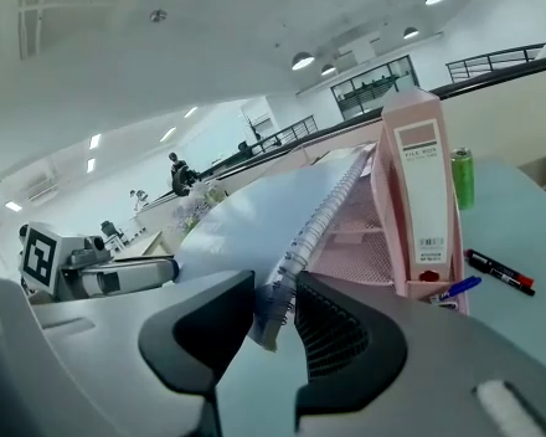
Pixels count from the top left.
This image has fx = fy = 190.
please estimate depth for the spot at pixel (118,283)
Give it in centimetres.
I'd say 16.2 centimetres.
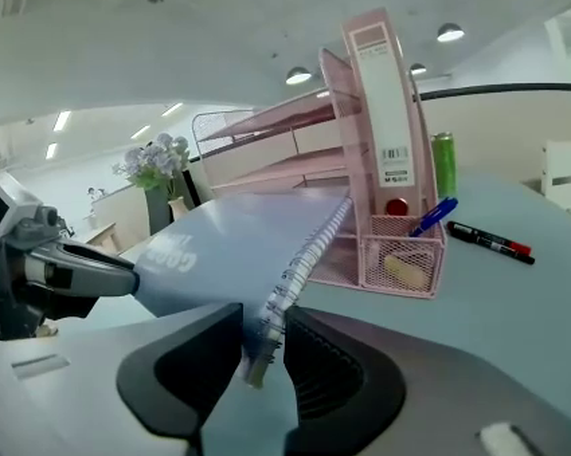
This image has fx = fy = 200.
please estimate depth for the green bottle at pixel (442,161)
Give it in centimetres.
I'd say 38.8 centimetres.
